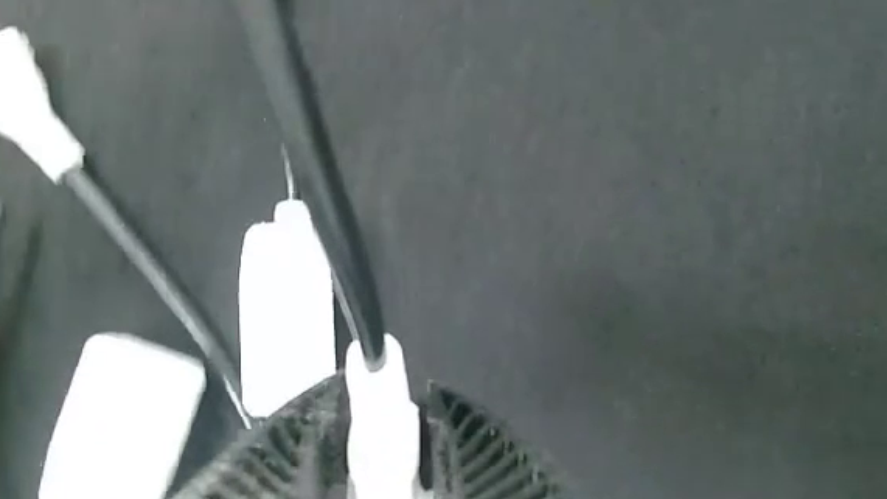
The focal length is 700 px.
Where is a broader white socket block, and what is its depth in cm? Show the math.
Location: (118, 439)
Opposite edges: (55, 429), (175, 472)
Size in pixels = sqrt((175 - 55)^2 + (472 - 429)^2) = 127 px
Actual size: about 3.3 cm
Depth = focal length * actual size / size in pixels = 700 * 3.3 / 127 = 18.2 cm
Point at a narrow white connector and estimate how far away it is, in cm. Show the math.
Location: (381, 474)
Opposite edges: (347, 448), (420, 448)
Size in pixels = 420 - 347 = 73 px
Actual size: about 1.2 cm
Depth = focal length * actual size / size in pixels = 700 * 1.2 / 73 = 11.5 cm
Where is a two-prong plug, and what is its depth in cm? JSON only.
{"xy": [10, 92], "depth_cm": 19.9}
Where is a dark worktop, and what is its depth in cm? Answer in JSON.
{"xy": [688, 224], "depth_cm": 20.6}
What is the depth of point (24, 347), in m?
0.206
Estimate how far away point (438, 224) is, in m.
0.207
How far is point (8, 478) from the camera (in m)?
0.205
